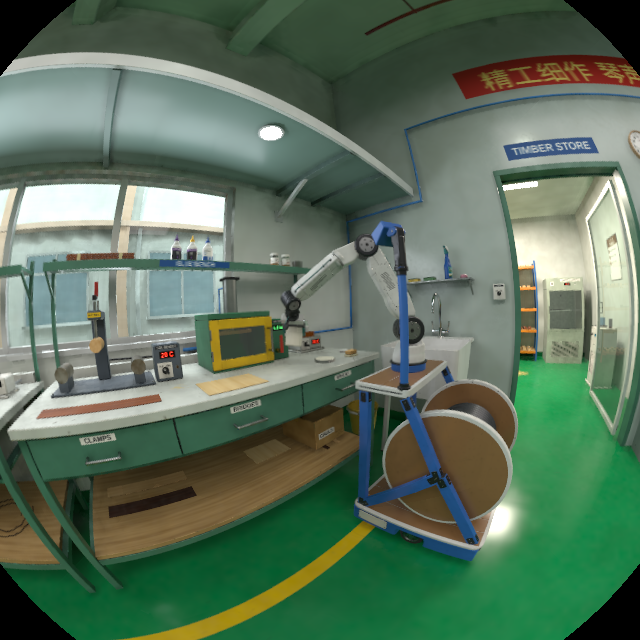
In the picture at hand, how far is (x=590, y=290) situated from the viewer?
7.934 ft

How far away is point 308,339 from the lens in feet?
5.37

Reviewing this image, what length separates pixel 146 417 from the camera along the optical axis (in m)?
0.57

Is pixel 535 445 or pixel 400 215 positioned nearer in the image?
pixel 535 445

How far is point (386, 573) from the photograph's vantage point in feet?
1.98

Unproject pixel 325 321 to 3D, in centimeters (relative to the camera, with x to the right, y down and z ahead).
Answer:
(5.1, 1.4, 225.3)

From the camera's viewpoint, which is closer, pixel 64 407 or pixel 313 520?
pixel 64 407

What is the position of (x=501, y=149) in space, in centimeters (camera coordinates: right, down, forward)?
(149.5, -140.4, 123.8)

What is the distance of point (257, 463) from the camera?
1.23 meters

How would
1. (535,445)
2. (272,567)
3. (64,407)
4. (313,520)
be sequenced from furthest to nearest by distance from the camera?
1. (535,445)
2. (313,520)
3. (272,567)
4. (64,407)

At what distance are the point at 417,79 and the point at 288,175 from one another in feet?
6.64

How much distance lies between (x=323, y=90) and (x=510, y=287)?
3.33 metres

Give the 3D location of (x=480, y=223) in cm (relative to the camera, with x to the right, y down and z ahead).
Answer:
(127.3, -76.5, 152.3)

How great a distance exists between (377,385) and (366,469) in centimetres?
42.8

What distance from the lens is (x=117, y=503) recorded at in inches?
25.37

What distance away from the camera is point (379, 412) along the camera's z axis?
234.4 centimetres

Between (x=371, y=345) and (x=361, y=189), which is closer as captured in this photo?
(x=361, y=189)

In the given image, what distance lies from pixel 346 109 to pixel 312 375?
321.8cm

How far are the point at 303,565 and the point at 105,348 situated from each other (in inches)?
53.53

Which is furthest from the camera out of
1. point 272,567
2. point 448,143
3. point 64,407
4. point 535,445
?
point 448,143

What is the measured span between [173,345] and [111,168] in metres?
1.26

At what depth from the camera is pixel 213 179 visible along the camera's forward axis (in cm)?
144.1

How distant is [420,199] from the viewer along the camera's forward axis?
181.9cm
